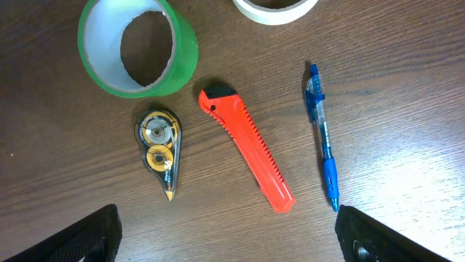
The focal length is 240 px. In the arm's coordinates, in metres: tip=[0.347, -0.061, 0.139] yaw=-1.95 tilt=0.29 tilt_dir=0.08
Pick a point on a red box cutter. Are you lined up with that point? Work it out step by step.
Red box cutter: pixel (220, 101)
Where the gripper would land: (249, 143)
Error right in the image: about -0.028 m
Error up in the image: about 0.041 m
Image right, in the arm's axes = (cos(yaw), sin(yaw)) = (cos(-1.95), sin(-1.95)) = (-0.370, -0.929)
Image up, in the arm's axes = (-sin(yaw), cos(yaw)) = (0.929, -0.370)
Move = error right * image right + error up * image up = -0.028 * (-0.370, -0.929) + 0.041 * (0.929, -0.370) = (0.048, 0.011) m
Target = tip + move = (0.347, -0.061) + (0.048, 0.011) = (0.395, -0.050) m
Distance to move = sqrt(0.048^2 + 0.011^2) = 0.049 m
Lined up (within 0.02 m)? 0.049 >= 0.02, so no
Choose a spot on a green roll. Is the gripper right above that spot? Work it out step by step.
Green roll: pixel (107, 15)
Where the gripper would land: (249, 143)
Error right in the image: about -0.124 m
Error up in the image: about 0.114 m
Image right, in the arm's axes = (cos(yaw), sin(yaw)) = (cos(-1.95), sin(-1.95)) = (-0.370, -0.929)
Image up, in the arm's axes = (-sin(yaw), cos(yaw)) = (0.929, -0.370)
Move = error right * image right + error up * image up = -0.124 * (-0.370, -0.929) + 0.114 * (0.929, -0.370) = (0.152, 0.073) m
Target = tip + move = (0.347, -0.061) + (0.152, 0.073) = (0.499, 0.012) m
Distance to move = sqrt(0.152^2 + 0.073^2) = 0.169 m
Lined up (within 0.02 m)? 0.169 >= 0.02, so no
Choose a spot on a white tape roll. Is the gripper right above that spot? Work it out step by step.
White tape roll: pixel (270, 17)
Where the gripper would land: (249, 143)
Error right in the image: about 0.016 m
Error up in the image: about 0.112 m
Image right, in the arm's axes = (cos(yaw), sin(yaw)) = (cos(-1.95), sin(-1.95)) = (-0.370, -0.929)
Image up, in the arm's axes = (-sin(yaw), cos(yaw)) = (0.929, -0.370)
Move = error right * image right + error up * image up = 0.016 * (-0.370, -0.929) + 0.112 * (0.929, -0.370) = (0.098, -0.056) m
Target = tip + move = (0.347, -0.061) + (0.098, -0.056) = (0.445, -0.117) m
Distance to move = sqrt(0.098^2 + (-0.056)^2) = 0.113 m
Lined up (within 0.02 m)? 0.113 >= 0.02, so no
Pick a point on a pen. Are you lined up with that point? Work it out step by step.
Pen: pixel (314, 90)
Where the gripper would land: (249, 143)
Error right in the image: about 0.057 m
Error up in the image: about 0.051 m
Image right, in the arm's axes = (cos(yaw), sin(yaw)) = (cos(-1.95), sin(-1.95)) = (-0.370, -0.929)
Image up, in the arm's axes = (-sin(yaw), cos(yaw)) = (0.929, -0.370)
Move = error right * image right + error up * image up = 0.057 * (-0.370, -0.929) + 0.051 * (0.929, -0.370) = (0.026, -0.072) m
Target = tip + move = (0.347, -0.061) + (0.026, -0.072) = (0.373, -0.133) m
Distance to move = sqrt(0.026^2 + (-0.072)^2) = 0.077 m
Lined up (within 0.02 m)? 0.077 >= 0.02, so no
